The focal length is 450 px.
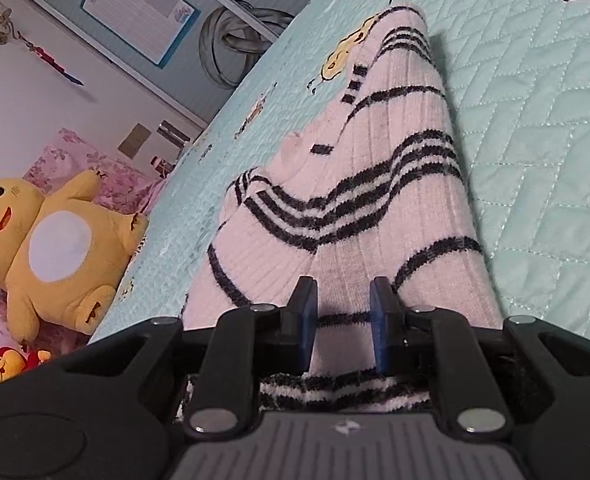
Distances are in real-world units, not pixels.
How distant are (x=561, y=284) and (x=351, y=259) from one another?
0.07 metres

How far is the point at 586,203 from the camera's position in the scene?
3.99 inches

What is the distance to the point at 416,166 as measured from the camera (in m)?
0.15

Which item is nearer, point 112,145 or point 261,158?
point 261,158

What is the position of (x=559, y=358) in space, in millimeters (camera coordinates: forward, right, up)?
(71, 47, -23)

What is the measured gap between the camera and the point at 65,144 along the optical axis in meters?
1.69

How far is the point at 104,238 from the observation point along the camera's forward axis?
4.170ft

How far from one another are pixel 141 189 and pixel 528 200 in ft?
5.78

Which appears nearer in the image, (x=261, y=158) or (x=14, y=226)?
(x=261, y=158)

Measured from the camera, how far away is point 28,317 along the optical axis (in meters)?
1.16

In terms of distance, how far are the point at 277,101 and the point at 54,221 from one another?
976 mm

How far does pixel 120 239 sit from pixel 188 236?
0.80 meters

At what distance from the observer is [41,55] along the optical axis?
1.89 meters

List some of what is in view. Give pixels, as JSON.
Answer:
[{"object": "sweater", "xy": [379, 173]}]

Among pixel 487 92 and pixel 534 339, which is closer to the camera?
pixel 534 339

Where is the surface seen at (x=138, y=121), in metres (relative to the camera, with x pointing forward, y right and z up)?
(2.248, -0.839, 0.598)

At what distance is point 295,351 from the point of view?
97mm

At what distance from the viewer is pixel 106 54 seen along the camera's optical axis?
2278 mm
